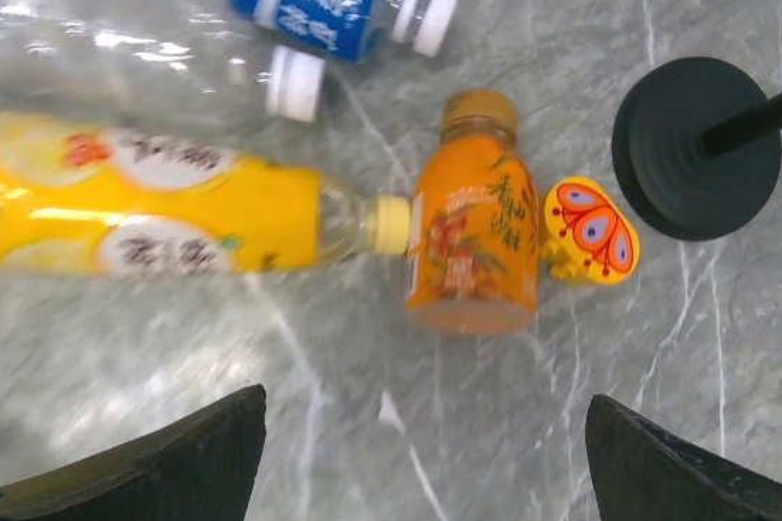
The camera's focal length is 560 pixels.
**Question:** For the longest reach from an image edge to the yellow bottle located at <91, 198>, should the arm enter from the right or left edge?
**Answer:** Right

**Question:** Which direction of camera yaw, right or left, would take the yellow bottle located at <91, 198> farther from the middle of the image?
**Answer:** Right

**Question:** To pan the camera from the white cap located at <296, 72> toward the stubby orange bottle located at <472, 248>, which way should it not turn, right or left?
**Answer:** Left

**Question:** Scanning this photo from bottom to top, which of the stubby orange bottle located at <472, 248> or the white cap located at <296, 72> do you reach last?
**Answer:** The white cap

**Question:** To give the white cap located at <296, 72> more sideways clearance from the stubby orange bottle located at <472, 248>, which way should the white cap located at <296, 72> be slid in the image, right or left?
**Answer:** Left

